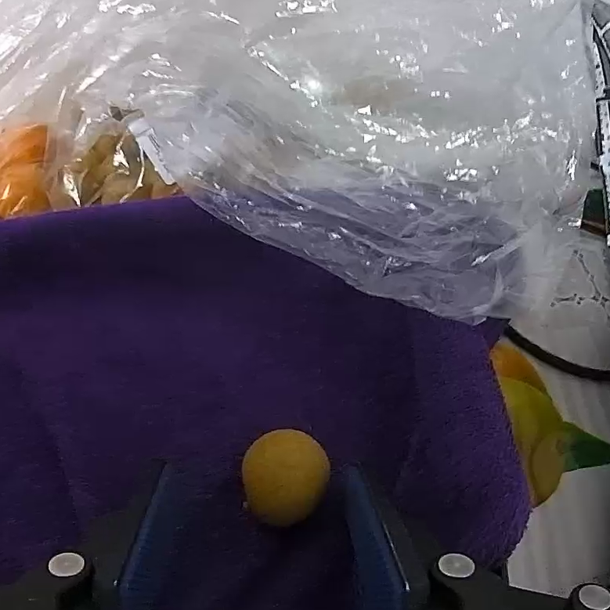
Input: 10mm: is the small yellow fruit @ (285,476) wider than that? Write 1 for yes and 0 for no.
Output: 1
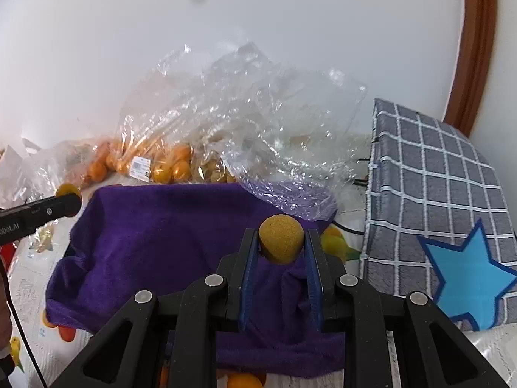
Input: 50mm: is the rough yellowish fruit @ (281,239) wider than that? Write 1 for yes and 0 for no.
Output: 0
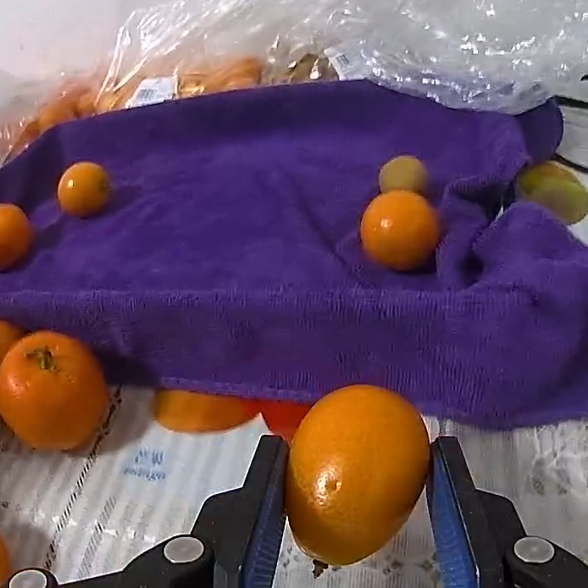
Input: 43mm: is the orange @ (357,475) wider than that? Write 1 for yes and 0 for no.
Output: 0
